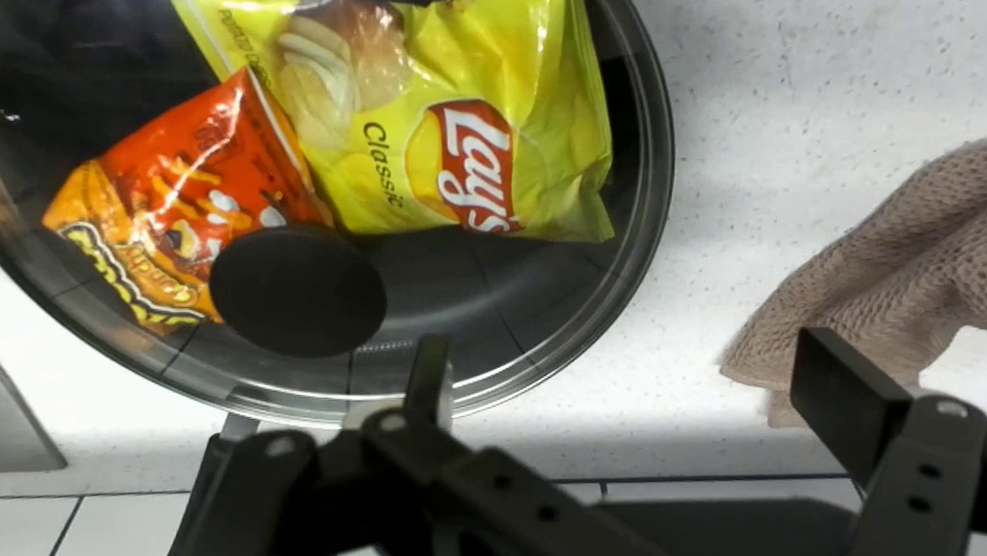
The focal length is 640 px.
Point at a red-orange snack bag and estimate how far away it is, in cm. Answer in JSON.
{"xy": [184, 195], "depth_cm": 25.5}
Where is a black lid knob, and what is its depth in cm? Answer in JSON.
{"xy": [296, 292], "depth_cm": 21.2}
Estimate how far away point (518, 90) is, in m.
0.227
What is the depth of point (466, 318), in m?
0.357
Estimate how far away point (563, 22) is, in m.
0.212
